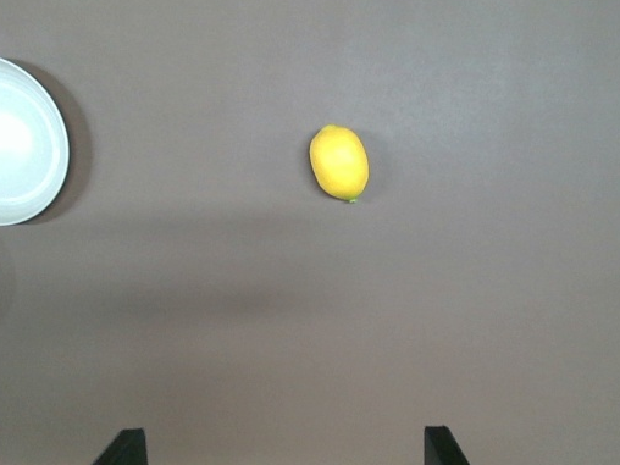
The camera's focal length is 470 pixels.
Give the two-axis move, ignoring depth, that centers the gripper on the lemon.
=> 4 centimetres right, 13 centimetres up
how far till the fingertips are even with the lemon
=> 37 centimetres
